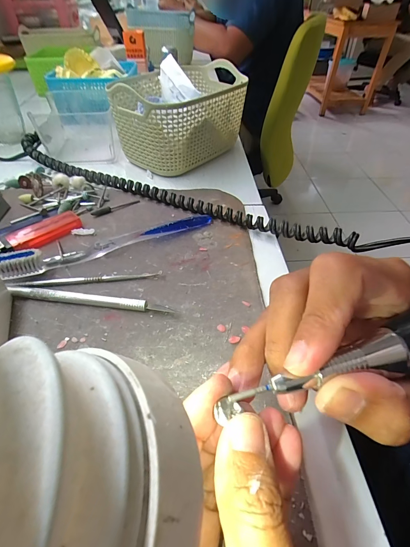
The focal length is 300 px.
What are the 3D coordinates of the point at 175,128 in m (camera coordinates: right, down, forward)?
(-0.031, -0.154, 0.319)

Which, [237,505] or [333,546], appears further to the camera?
[333,546]

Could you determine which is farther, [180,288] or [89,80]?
[89,80]

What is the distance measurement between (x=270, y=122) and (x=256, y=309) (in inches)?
41.49

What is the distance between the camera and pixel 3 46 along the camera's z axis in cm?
74.0

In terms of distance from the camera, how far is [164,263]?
0.826 feet

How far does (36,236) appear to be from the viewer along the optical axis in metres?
0.26

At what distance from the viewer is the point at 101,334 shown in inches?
7.89

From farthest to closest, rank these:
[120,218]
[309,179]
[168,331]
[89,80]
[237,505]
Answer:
[309,179] > [89,80] > [120,218] > [168,331] > [237,505]

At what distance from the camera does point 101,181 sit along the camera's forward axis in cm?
34.3

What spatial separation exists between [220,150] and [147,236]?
0.20 meters

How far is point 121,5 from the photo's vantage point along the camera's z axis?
4.590 feet

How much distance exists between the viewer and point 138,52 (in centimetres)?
58.7

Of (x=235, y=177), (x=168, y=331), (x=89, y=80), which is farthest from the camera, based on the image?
(x=89, y=80)

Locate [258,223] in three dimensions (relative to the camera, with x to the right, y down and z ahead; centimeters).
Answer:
(5.0, -4.6, 27.6)

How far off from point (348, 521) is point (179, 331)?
0.13 metres

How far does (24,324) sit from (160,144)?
0.23 m

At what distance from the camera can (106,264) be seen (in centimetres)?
25.0

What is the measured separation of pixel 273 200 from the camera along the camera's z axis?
69.47 inches

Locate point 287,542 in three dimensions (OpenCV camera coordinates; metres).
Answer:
(0.022, 0.072, 0.077)

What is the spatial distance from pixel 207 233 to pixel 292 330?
176 millimetres

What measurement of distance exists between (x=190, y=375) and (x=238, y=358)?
0.07 m
